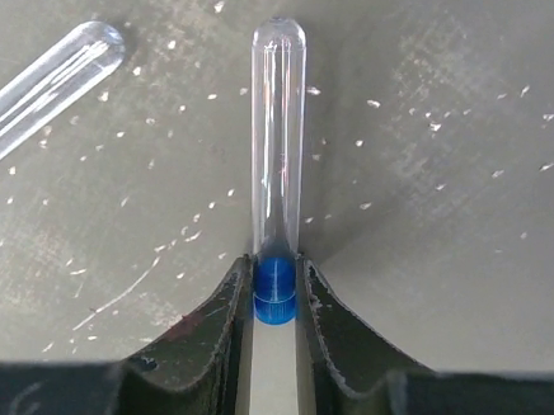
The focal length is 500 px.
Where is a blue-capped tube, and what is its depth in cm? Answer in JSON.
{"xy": [280, 41], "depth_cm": 12.2}
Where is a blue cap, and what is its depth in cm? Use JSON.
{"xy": [273, 297], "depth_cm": 14.8}
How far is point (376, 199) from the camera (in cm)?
14.1
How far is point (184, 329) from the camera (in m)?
0.09
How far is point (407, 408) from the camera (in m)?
0.03
